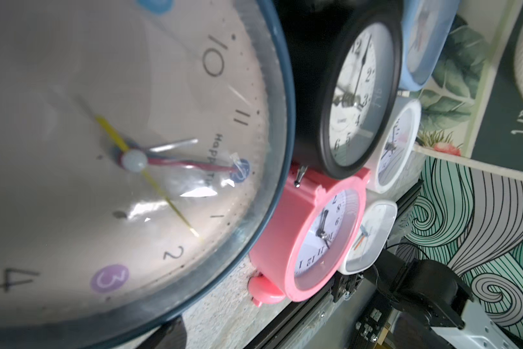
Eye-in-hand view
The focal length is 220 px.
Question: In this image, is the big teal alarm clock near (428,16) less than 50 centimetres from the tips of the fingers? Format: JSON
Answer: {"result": true}

